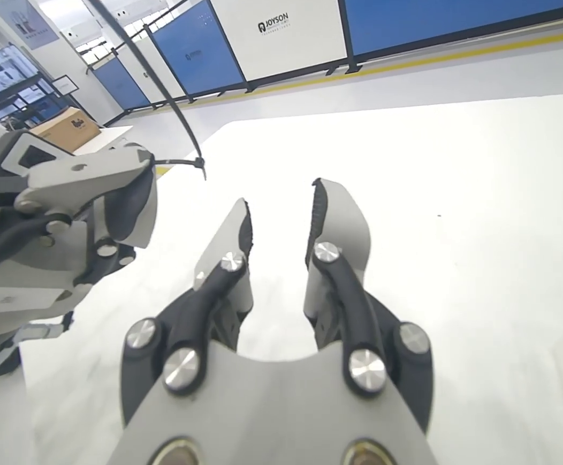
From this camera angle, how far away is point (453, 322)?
184 mm

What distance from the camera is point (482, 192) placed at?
0.235 m

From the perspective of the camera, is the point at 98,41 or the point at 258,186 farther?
the point at 98,41

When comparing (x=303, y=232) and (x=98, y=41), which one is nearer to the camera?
(x=303, y=232)

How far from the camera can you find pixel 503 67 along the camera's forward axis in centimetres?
134.8

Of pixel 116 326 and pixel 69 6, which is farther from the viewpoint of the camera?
pixel 69 6

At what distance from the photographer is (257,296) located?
262 millimetres

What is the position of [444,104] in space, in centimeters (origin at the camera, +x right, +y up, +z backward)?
(24.4, 19.0, -33.6)

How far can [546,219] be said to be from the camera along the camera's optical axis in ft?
0.653

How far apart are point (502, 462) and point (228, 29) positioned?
11.347 feet

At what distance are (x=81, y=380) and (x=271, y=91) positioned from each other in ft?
9.512

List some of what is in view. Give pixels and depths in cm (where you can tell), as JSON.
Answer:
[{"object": "cardboard box", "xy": [70, 128], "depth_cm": 137.7}, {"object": "bench", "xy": [471, 175], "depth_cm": 25.0}, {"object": "tie", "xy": [199, 163]}]

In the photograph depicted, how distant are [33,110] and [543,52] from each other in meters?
5.264

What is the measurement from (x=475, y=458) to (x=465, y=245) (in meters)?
0.144

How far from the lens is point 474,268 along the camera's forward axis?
0.200 metres

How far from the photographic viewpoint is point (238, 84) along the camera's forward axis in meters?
2.986

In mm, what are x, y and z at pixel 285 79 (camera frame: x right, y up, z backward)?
(71, 1809, -2647)

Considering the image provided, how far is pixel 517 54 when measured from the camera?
1370 mm
